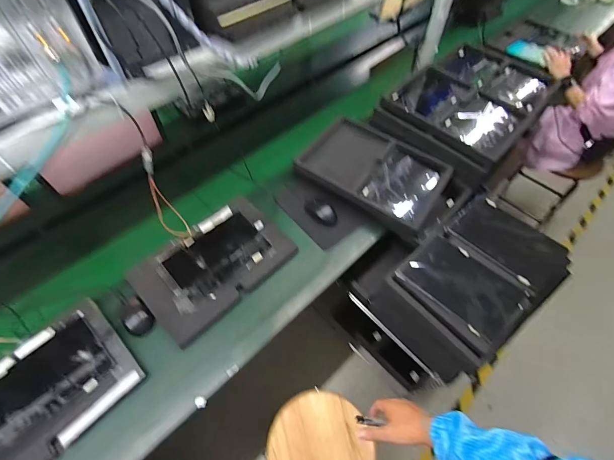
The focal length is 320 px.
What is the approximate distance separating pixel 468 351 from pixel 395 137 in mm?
695

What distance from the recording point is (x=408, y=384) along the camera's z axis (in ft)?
3.899

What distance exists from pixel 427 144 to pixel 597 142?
85.1 centimetres

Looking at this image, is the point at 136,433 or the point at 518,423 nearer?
the point at 136,433

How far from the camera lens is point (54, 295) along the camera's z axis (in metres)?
0.845

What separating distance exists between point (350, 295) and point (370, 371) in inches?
18.50

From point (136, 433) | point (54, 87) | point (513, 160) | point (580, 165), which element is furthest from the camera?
point (513, 160)

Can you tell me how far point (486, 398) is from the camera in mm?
1385

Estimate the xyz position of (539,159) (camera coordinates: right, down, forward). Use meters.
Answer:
(1.047, -0.317, 1.452)

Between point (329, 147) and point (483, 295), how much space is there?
62.2 centimetres

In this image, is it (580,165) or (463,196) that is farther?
(580,165)

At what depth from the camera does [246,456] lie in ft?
3.880

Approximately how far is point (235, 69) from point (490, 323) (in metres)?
0.797

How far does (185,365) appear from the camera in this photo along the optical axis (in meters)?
0.743

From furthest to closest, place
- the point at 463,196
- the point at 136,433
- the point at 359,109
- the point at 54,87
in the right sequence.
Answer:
the point at 359,109, the point at 463,196, the point at 136,433, the point at 54,87

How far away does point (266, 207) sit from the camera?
0.962 meters

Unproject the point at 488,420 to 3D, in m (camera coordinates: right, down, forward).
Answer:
(0.738, 0.773, 1.314)

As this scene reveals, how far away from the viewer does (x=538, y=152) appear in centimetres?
145.6

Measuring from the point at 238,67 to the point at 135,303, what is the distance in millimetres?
599

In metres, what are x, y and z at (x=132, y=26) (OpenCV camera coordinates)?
(-0.287, -0.336, 0.530)

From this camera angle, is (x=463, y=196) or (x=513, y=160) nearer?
(x=463, y=196)

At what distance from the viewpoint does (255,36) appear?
680 millimetres

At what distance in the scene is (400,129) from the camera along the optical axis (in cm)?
107.2
